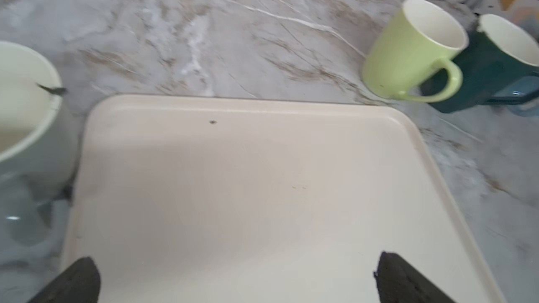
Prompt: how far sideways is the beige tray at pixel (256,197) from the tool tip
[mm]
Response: Just about 16 mm right.

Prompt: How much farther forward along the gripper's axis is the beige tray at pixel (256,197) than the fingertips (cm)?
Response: 14.1 cm more.

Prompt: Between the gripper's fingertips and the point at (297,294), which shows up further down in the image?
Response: In the image, the point at (297,294) appears further down.

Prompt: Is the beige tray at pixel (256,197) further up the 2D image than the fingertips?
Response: Yes.

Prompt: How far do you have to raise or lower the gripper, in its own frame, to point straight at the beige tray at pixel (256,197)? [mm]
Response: It's 100 mm down.

